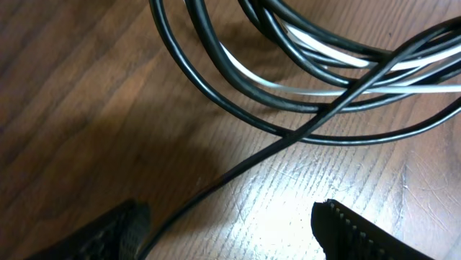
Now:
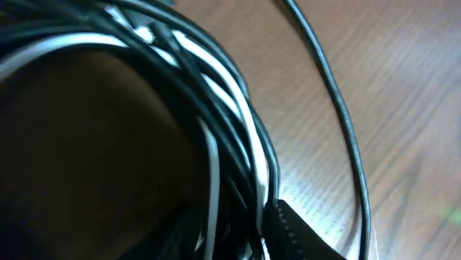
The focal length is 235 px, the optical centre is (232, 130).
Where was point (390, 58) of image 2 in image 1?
out of view
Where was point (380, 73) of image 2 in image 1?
out of view
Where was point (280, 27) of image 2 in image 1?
out of view
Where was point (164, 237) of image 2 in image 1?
on the gripper
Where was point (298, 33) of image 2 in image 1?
out of view
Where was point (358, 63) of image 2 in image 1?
out of view
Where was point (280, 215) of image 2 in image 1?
on the gripper
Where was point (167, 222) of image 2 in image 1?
on the gripper
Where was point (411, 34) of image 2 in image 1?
out of view
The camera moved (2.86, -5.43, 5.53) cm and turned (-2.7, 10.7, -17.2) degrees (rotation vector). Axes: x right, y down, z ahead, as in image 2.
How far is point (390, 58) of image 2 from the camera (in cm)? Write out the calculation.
Same point in image 1: out of view, so can't triangulate
Depth: about 13.5 cm
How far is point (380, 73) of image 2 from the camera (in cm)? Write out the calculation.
Same point in image 1: out of view, so can't triangulate
Depth: about 13.3 cm
